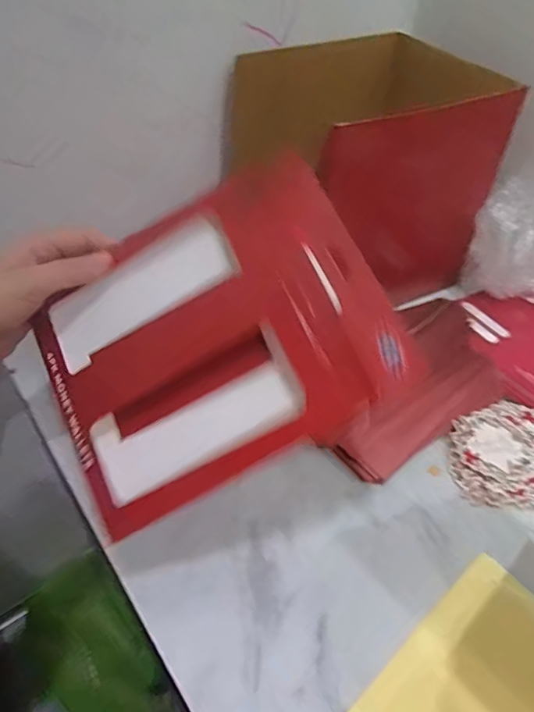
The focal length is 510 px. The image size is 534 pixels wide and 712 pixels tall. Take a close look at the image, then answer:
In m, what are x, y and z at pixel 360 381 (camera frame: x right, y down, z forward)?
(0.054, 0.015, 0.292)

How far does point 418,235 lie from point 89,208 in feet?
1.331

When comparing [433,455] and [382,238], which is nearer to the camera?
[433,455]

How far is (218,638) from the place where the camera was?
0.366 meters

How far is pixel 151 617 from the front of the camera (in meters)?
0.374

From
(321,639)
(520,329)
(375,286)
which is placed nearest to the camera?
(375,286)

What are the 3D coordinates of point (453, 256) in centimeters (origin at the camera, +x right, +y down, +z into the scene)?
(23.4, -12.5, 63.8)

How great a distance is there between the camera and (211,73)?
1.853 feet

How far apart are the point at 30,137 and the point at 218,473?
1.153ft

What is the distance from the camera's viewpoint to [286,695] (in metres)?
0.343

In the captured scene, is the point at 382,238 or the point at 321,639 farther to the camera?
the point at 382,238

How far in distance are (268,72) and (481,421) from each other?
16.38 inches

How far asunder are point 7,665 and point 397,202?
0.910 meters

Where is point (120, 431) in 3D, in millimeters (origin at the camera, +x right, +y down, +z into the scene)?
(-104, 53, 360)

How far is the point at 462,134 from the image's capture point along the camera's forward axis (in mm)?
538

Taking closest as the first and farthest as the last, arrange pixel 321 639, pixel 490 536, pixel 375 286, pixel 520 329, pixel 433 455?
pixel 375 286 < pixel 321 639 < pixel 490 536 < pixel 433 455 < pixel 520 329

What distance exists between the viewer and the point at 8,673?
0.810 m

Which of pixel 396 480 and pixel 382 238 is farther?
pixel 382 238

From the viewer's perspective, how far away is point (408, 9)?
0.655 meters

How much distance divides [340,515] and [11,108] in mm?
425

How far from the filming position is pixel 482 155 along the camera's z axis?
55.7 cm

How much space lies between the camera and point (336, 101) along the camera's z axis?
583 mm

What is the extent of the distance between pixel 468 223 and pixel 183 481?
1.562 ft
